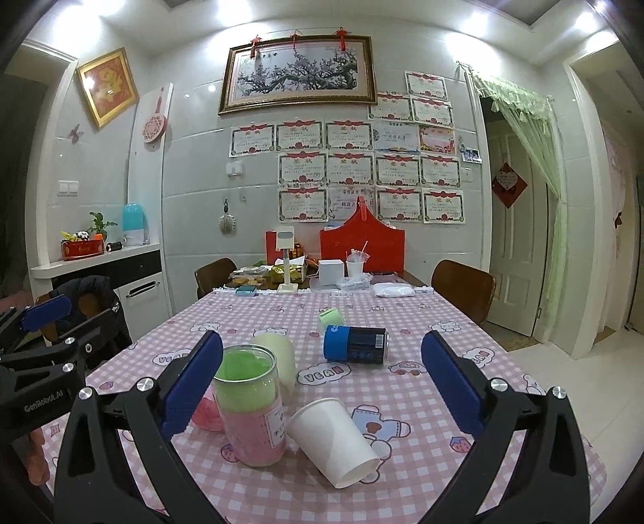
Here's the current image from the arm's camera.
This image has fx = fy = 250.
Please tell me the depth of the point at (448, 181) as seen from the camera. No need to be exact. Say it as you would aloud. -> four feet
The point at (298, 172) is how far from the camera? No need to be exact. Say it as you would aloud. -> four feet
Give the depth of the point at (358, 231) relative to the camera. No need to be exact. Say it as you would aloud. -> four feet
